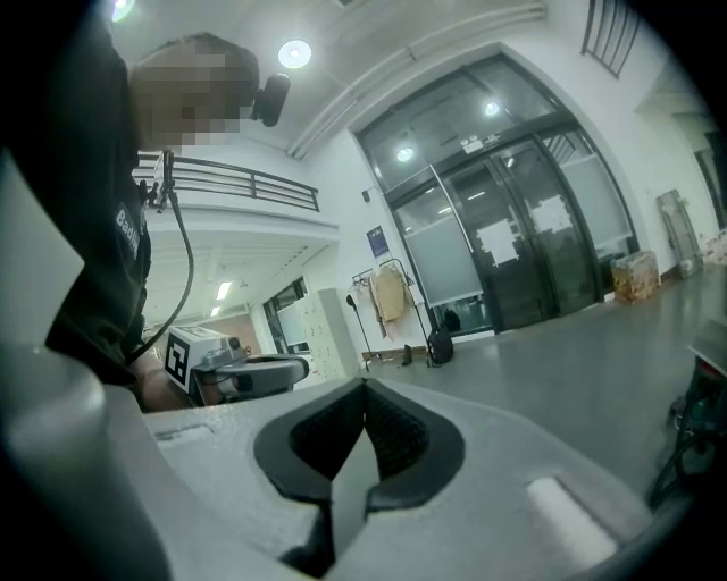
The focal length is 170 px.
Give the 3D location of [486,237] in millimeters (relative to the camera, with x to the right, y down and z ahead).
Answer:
(1625, -715, 1953)

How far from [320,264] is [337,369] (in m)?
2.055

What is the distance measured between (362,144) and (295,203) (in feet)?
5.774

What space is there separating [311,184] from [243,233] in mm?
2186

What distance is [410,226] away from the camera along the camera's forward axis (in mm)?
2556

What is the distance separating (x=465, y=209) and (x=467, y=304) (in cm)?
135.0

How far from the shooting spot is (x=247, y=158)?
6.925 feet

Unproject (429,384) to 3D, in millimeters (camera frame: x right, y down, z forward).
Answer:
(685, 977, 1613)

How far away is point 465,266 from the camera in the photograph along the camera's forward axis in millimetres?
2204

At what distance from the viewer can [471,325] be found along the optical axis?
2260 millimetres

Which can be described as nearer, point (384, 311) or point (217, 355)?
point (217, 355)

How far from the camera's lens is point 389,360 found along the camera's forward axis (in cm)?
270.8

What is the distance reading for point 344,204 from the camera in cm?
284.9

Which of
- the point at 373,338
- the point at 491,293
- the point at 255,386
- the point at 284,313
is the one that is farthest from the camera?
the point at 284,313

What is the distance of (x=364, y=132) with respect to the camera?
2.684 m

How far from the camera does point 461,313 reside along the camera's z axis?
2.327m

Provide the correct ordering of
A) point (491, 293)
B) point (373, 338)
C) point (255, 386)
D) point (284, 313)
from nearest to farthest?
point (255, 386) → point (491, 293) → point (373, 338) → point (284, 313)

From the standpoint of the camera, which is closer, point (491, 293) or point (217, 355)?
point (217, 355)

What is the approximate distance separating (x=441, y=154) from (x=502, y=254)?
5.595ft

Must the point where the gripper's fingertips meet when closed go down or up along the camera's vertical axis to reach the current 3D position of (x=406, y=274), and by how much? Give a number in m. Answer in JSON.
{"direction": "up", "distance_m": 0.291}

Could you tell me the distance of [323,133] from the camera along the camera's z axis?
2675mm

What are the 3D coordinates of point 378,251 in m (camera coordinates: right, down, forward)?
(0.221, -0.622, 2.624)

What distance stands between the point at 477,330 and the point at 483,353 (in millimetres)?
547

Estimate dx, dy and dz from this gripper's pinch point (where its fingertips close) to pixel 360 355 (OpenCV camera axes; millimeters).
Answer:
(-67, 1162, 3007)

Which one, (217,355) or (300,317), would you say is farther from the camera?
(300,317)

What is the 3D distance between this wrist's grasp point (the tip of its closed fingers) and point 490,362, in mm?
2039

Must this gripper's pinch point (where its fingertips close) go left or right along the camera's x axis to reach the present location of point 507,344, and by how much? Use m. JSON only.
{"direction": "right", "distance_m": 1.681}
